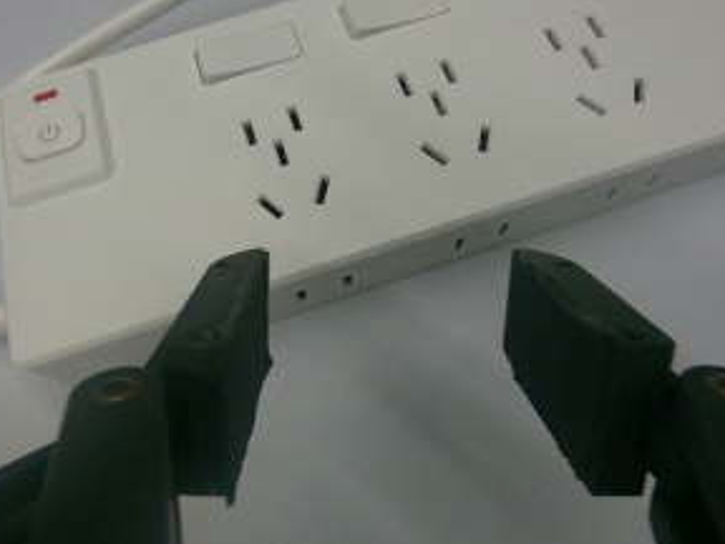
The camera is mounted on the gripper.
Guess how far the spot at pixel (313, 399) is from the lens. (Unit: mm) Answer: About 140 mm.
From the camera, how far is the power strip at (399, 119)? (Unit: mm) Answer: About 145 mm.
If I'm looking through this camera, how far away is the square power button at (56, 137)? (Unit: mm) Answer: About 142 mm.
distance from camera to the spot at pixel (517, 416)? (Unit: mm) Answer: About 137 mm.
